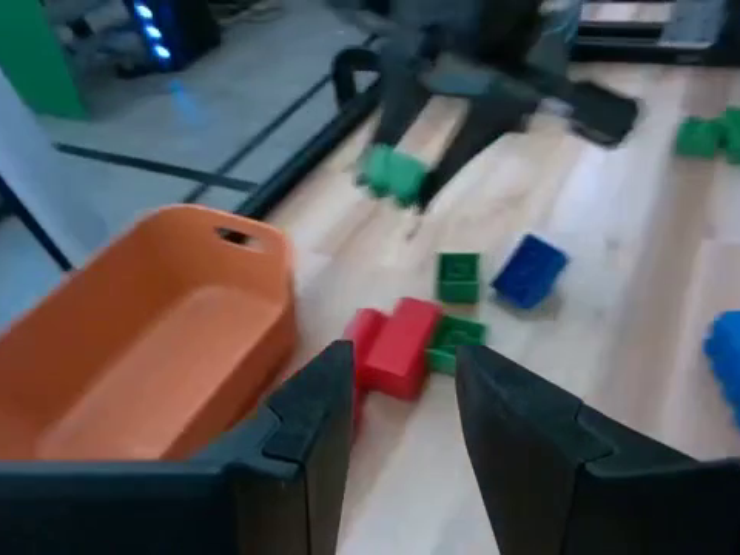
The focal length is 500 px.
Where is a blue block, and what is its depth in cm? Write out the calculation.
Position in the image: (535, 264)
Edges: (512, 301), (549, 245)
Apparent size = √((549 − 512)² + (301 − 245)²) = 67 px
Real size ≈ 4.8 cm
Distance = focal length × real size ÷ apparent size = 500 × 4.8 ÷ 67 = 35.8 cm
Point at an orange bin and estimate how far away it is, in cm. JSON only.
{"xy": [131, 367], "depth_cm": 37.4}
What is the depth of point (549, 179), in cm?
46.1
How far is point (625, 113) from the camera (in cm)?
23.0
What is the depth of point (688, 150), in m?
0.449
